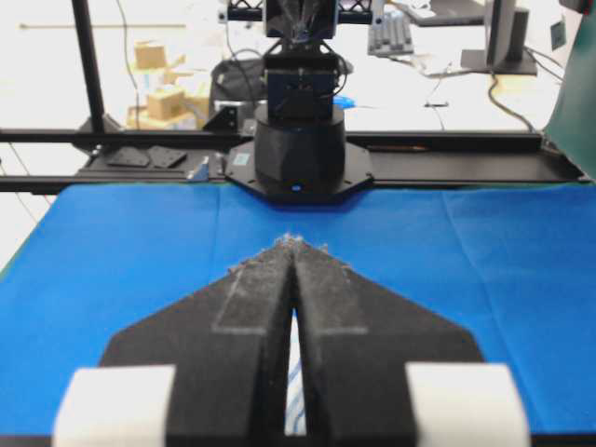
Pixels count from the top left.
1. Can you tell me whether the spot at pixel column 238, row 94 or the spot at pixel column 179, row 239 is closer to the camera?
The spot at pixel column 179, row 239
2. what depth is the spot at pixel column 269, row 166 at
Answer in centimetres. Roughly is fine. Write numbers in words.
Seventy-eight centimetres
3. Which is closer: the spot at pixel column 102, row 312, the spot at pixel column 39, row 231?
The spot at pixel column 102, row 312
